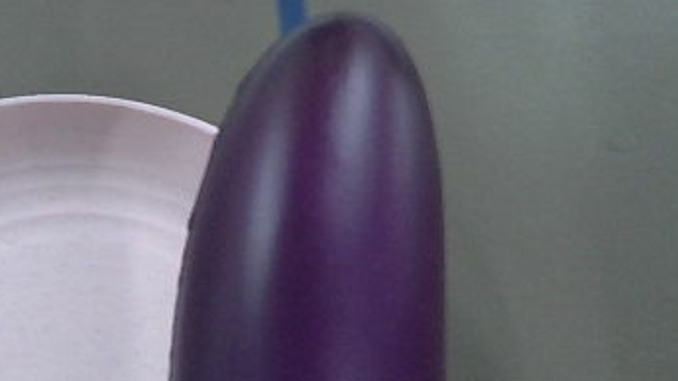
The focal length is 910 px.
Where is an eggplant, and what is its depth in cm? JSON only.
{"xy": [319, 321], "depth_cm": 12.8}
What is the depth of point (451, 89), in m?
0.302
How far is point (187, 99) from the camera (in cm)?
30.7
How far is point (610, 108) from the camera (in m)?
0.297
